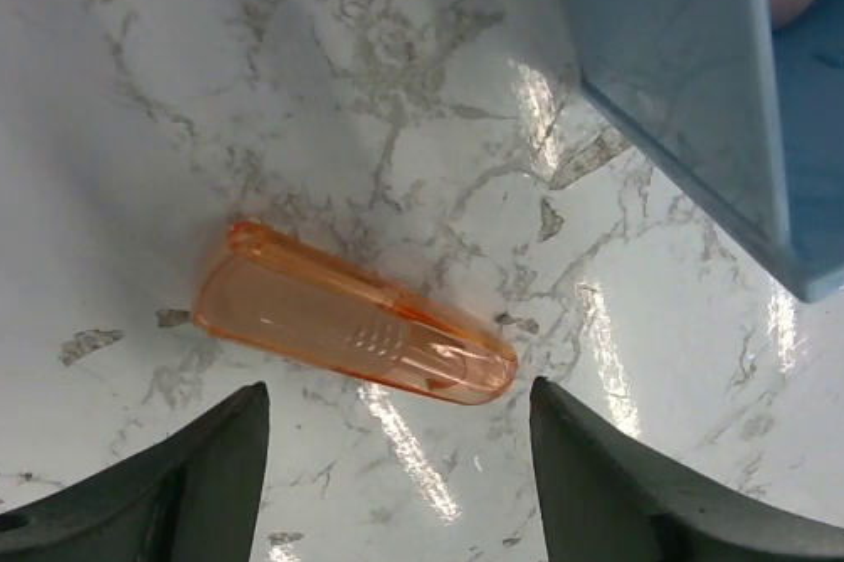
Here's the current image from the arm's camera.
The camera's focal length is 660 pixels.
- lateral correction for the light blue bin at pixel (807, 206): right
